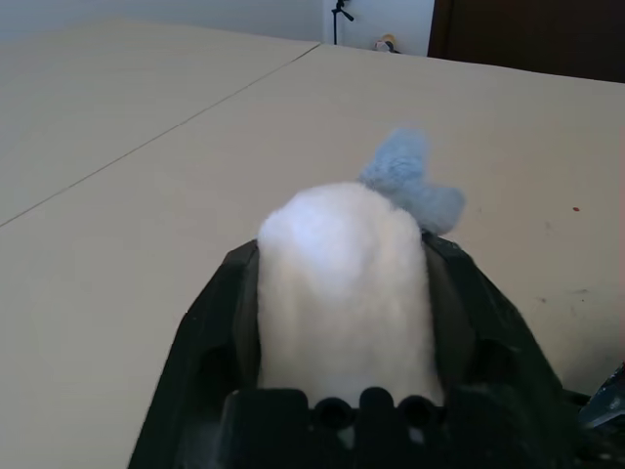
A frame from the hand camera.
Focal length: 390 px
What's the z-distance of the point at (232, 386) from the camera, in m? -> It's about 0.09 meters away.
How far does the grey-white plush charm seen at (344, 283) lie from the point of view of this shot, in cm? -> 11 centimeters or so.
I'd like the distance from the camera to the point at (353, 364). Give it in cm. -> Approximately 10 centimeters.
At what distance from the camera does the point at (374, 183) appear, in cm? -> The depth is 13 centimeters.
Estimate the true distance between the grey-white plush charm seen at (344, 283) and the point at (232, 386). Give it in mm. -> Just about 40 millimeters.
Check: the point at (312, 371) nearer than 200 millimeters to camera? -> Yes.
